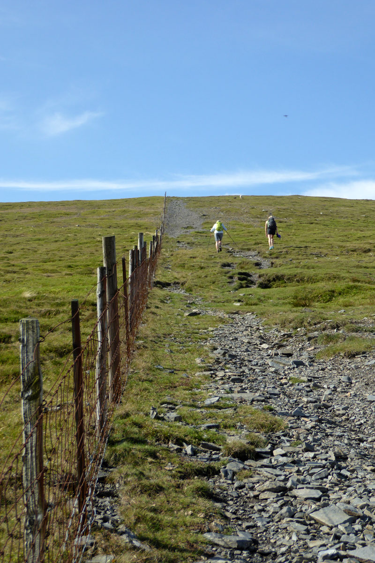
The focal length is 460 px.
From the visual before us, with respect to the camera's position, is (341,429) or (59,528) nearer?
(59,528)

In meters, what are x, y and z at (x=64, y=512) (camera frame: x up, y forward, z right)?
(-2.44, 4.91, -1.30)

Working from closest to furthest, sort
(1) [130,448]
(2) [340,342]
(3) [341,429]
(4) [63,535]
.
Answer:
1. (4) [63,535]
2. (1) [130,448]
3. (3) [341,429]
4. (2) [340,342]

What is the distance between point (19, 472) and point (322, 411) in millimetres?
5536

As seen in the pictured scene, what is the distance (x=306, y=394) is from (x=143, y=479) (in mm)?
4981

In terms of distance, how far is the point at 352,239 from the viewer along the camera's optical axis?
47.0 m

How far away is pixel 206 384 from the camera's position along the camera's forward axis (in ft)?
33.5

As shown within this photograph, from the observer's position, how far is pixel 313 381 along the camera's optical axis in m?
10.7

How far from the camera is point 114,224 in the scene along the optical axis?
6488 cm

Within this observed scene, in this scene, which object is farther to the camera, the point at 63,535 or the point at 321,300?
the point at 321,300

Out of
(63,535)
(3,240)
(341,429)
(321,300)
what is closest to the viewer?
(63,535)

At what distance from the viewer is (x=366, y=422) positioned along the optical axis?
27.2 feet

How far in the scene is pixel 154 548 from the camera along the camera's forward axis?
4.61 m

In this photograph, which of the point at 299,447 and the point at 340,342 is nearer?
the point at 299,447

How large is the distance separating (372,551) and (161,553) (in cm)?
211

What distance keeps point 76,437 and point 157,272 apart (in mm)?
23538

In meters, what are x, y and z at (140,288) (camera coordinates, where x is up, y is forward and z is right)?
(-0.24, 15.13, -1.53)

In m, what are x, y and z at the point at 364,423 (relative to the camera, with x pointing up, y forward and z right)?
(-2.52, 8.24, 3.14)

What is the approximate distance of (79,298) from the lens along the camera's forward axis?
1856 cm

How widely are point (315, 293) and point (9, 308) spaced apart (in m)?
12.8

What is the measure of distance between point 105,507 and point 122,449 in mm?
1202

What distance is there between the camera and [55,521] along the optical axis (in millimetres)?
4645

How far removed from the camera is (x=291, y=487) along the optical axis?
239 inches
